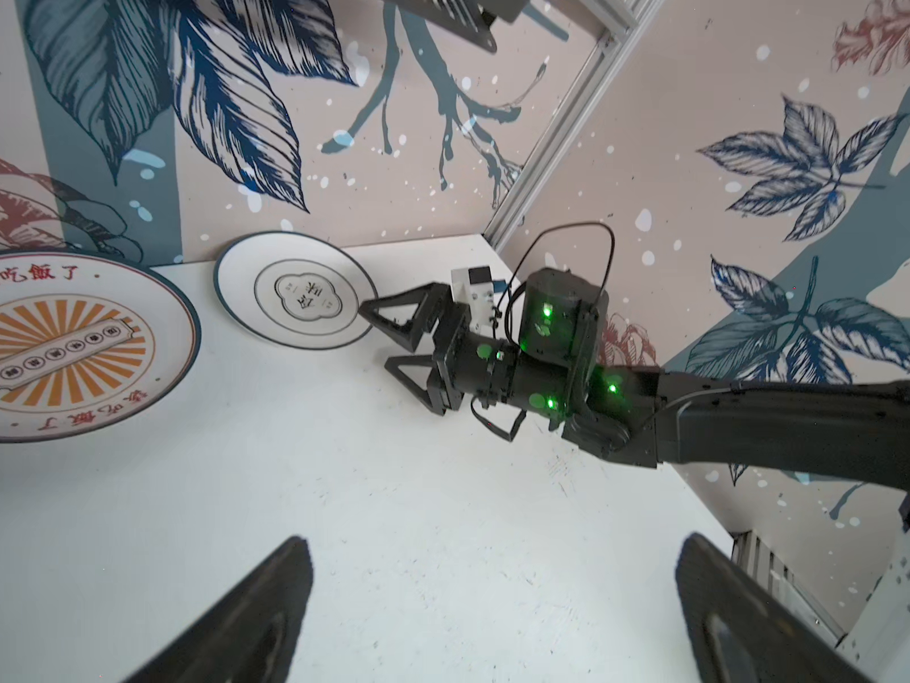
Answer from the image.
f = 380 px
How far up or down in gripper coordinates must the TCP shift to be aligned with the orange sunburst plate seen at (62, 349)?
6.3 cm down
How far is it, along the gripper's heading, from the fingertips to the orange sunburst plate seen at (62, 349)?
21.6 cm
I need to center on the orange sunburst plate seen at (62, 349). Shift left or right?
Left
